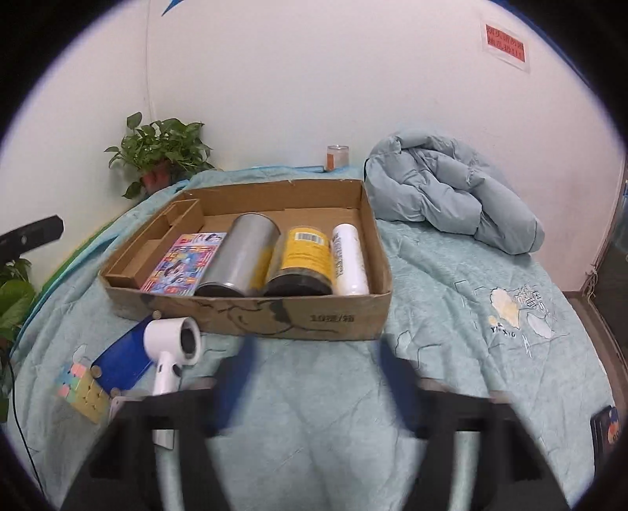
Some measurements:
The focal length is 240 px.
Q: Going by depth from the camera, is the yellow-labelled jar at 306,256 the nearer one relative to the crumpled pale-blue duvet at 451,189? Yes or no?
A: yes
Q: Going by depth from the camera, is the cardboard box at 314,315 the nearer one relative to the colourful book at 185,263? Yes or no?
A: yes
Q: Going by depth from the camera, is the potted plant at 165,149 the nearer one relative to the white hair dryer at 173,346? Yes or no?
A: no
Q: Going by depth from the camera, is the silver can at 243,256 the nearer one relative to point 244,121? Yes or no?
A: yes
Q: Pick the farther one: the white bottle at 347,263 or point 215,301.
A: The white bottle at 347,263 sits farther back.
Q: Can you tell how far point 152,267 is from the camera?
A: 13.1 in.
